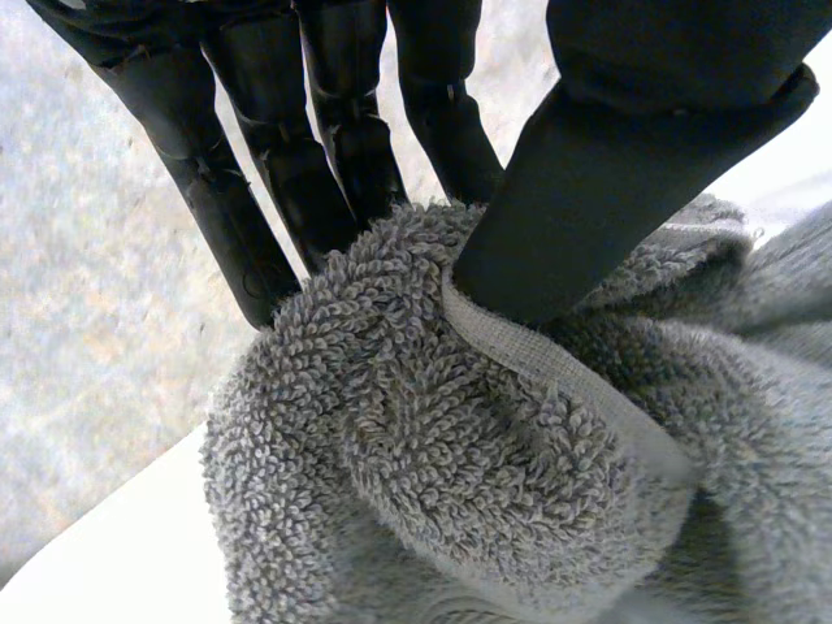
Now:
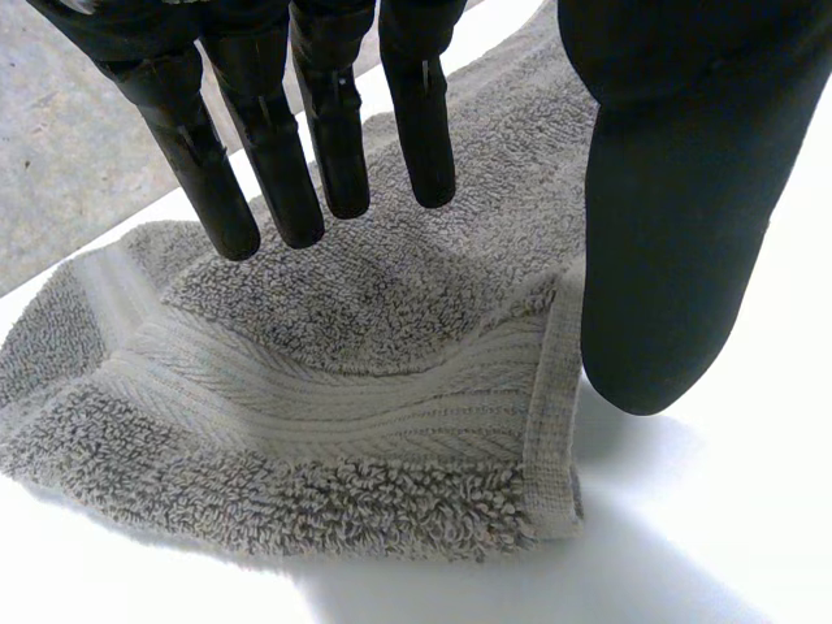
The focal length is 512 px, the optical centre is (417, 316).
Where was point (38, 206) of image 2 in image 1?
[208, 362]
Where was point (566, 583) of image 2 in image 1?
out of view
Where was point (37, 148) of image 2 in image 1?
[209, 314]
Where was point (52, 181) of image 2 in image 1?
[220, 339]
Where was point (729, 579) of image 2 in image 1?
out of view
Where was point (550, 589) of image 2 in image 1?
out of view
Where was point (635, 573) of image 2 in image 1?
out of view
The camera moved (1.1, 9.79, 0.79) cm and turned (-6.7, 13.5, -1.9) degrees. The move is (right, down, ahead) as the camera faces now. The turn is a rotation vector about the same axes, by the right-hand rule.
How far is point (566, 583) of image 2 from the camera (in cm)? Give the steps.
Same point in image 1: out of view, so can't triangulate
Depth ≈ 19.6 cm
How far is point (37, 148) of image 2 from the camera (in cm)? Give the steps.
Same point in image 1: (209, 314)
Lens distortion: small
With the camera's turn undone = (209, 314) rotated by (6.7, -13.5, 1.9) degrees = (49, 239)
Disparity in y = 239 - 148 = 91 px
Pixels from centre = 239 - 316 = -77 px
Depth = (focal length · move down - pixels from centre · move ahead) / disparity = (512 · 9.79 - (-77) · 0.79) / 91 = (5012.48 - (-60.83)) / 91 = 5073.31 / 91 = 55.8 cm
